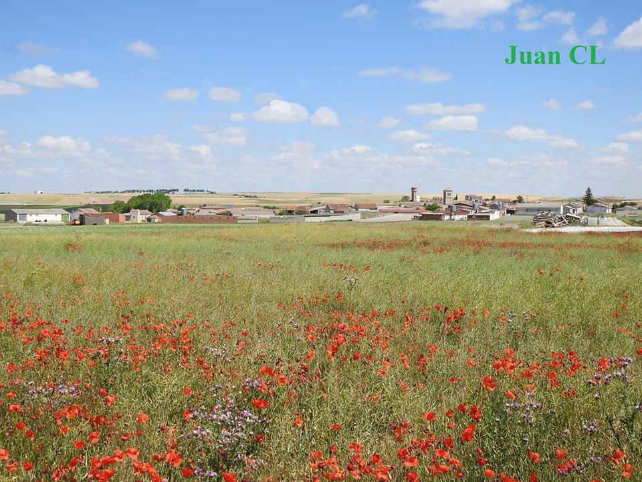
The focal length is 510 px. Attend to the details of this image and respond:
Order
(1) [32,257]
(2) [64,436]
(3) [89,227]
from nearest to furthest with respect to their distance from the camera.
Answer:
(2) [64,436], (1) [32,257], (3) [89,227]

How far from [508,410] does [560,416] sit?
2.54 feet

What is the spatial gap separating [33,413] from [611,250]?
2345 cm

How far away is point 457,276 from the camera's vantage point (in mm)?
12539

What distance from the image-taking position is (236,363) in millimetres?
5352

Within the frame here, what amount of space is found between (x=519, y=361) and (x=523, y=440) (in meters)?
2.08

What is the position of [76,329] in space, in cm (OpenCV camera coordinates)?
(-299, 109, 620)

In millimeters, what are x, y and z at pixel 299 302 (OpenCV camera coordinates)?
(-396, 1126, 9211)

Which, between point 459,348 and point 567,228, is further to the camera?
point 567,228

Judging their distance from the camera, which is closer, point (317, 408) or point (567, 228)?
point (317, 408)

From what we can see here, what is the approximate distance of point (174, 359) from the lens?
5773 mm

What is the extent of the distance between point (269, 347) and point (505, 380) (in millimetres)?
2693

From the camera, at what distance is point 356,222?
227ft

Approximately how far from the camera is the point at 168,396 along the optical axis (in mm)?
4793

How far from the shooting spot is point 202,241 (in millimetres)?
27375

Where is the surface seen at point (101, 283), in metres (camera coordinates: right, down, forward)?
(-4.70, 0.91, 10.86)

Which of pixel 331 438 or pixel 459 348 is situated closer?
pixel 331 438

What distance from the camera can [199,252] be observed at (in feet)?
66.1

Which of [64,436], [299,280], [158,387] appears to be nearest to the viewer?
[64,436]

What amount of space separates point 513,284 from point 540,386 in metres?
6.69

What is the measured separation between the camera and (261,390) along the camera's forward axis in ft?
14.6

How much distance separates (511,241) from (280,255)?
1564 centimetres

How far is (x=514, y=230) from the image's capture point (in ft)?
134
